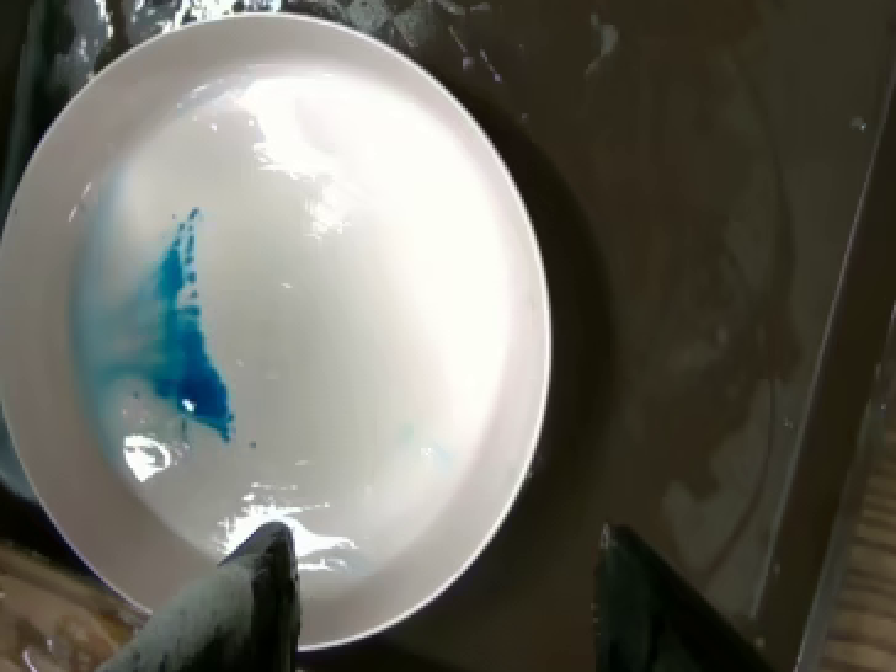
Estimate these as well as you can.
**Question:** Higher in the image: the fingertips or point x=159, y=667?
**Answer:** The fingertips

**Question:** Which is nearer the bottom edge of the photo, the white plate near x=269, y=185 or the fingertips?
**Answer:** The fingertips

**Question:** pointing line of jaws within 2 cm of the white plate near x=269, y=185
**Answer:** No

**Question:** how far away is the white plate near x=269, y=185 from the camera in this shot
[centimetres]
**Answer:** 24.7 cm

